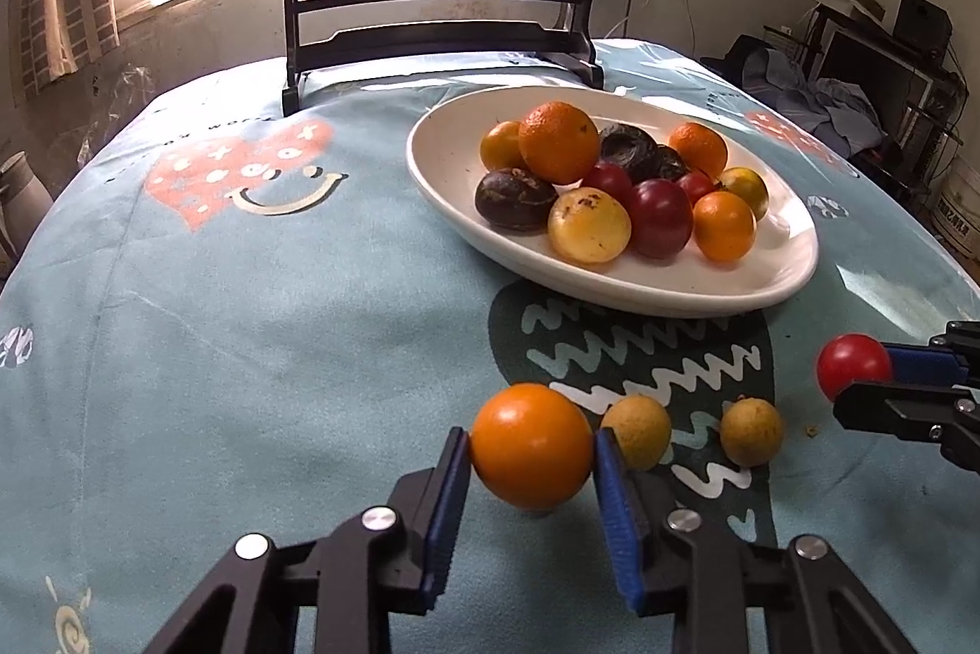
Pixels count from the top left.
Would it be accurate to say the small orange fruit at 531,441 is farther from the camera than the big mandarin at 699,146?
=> no
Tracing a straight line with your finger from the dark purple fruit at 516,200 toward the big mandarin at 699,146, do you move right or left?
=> right
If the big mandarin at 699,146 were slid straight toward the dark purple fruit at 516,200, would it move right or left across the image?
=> left
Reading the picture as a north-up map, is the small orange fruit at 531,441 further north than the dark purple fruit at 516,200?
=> no
